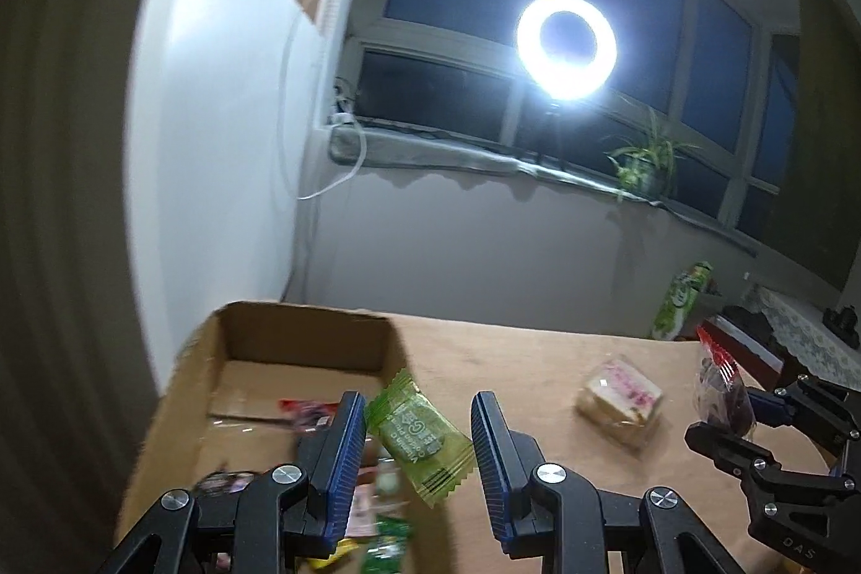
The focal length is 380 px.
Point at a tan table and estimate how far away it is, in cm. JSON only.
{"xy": [520, 363], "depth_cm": 43.3}
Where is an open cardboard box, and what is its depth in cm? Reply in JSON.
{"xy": [303, 339], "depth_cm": 33.7}
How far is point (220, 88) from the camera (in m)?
0.238
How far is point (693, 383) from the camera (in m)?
0.458
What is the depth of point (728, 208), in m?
1.755
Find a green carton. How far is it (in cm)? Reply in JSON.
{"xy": [684, 295], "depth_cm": 98.3}
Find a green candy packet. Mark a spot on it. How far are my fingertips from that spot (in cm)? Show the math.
Where the fingertips would meet: pixel (418, 403), depth: about 13.1 cm
Green candy packet: pixel (420, 441), depth: about 11.1 cm
Ahead = object depth - fingertip depth = 11.1 - 13.1 = -2.0 cm
Right of the fingertips: about 0.1 cm
Down from the fingertips: about 0.7 cm
Distance = sqrt(ahead^2 + right^2 + down^2) = sqrt((-2.0)^2 + 0.1^2 + 0.7^2) = 2.1 cm
